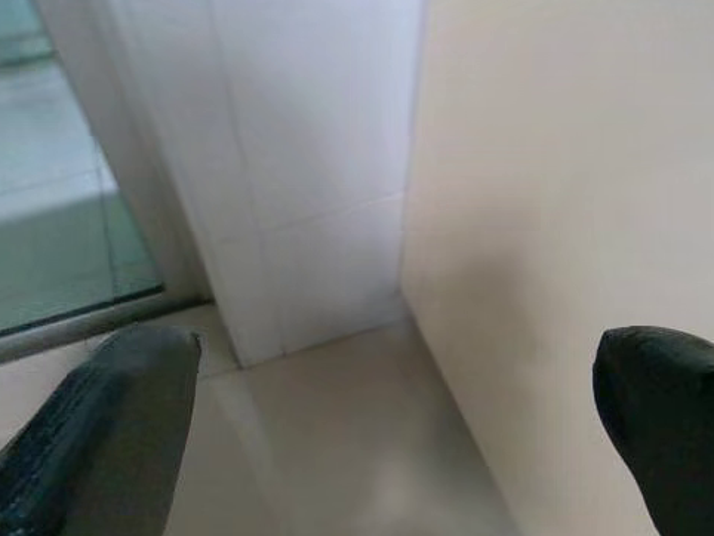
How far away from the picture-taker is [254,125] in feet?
1.909

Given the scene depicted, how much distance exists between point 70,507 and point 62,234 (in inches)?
40.79

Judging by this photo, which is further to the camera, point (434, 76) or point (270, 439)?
point (270, 439)

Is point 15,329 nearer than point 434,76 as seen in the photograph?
No

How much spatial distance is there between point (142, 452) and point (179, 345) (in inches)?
0.83

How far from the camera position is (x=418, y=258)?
0.781 meters

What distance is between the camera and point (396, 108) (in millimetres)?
621

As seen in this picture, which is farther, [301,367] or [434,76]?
[301,367]

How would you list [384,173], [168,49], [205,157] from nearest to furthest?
[168,49], [205,157], [384,173]

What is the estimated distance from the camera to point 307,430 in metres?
0.815

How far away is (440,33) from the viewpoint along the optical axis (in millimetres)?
497

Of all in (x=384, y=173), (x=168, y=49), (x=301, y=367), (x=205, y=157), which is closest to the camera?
(x=168, y=49)

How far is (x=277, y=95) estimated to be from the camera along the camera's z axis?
0.568 metres

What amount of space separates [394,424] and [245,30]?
1.763 ft

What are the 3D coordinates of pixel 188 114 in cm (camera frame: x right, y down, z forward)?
(-15.5, -14.1, 55.1)

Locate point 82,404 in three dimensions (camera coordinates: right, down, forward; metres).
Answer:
(-0.032, 0.016, 0.068)

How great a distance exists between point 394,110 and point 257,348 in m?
0.419

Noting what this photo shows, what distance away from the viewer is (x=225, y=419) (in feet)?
2.700

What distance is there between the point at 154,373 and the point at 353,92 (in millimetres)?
548

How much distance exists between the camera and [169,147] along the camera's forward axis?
567mm

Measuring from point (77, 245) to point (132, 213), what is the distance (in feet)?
0.868

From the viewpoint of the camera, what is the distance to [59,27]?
525mm

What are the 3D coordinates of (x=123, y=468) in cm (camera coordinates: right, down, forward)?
(-2.8, 2.4, 6.9)
